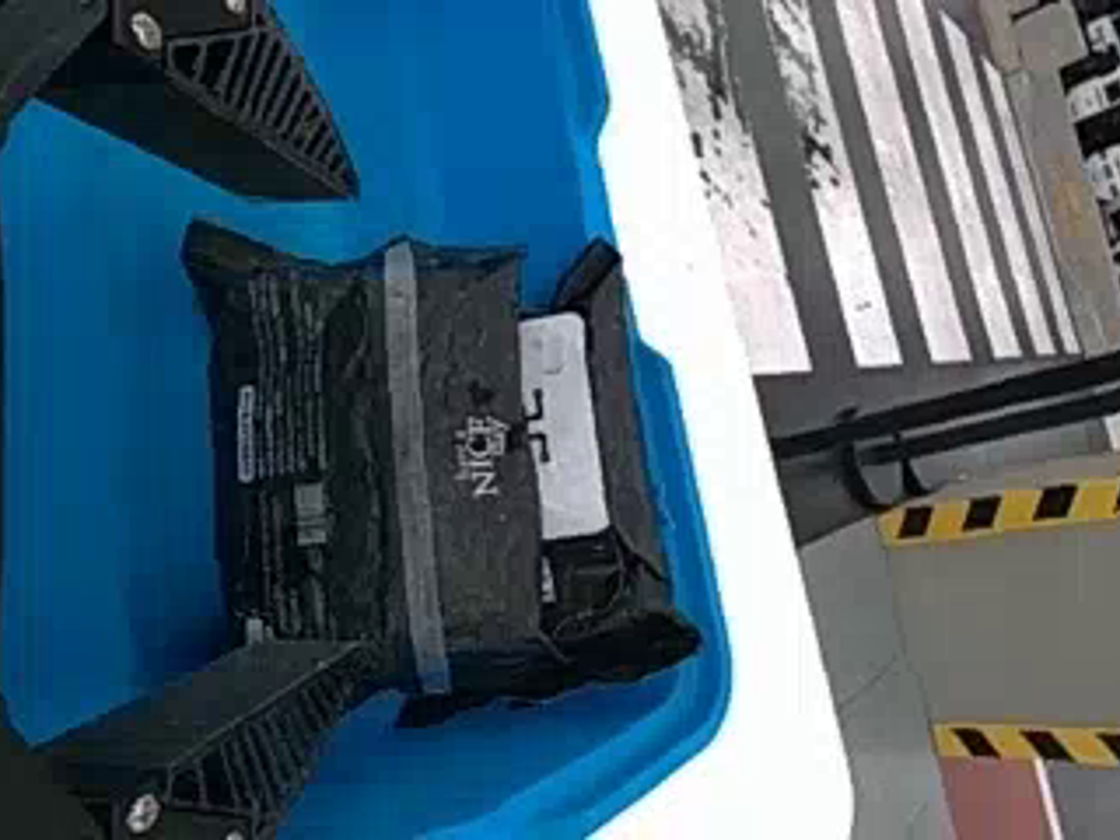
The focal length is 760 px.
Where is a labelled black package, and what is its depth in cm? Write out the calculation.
Pixel: (376, 495)
Opposite edges: (353, 260), (383, 668)
Apparent size = √((383 − 353)² + (668 − 260)²) = 409 px
Real size ≈ 10.4 cm
Depth = focal length × real size / apparent size = 760 × 10.4 / 409 = 19.3 cm
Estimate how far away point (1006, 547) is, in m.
2.06
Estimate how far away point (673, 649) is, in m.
0.21
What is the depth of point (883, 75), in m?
3.49
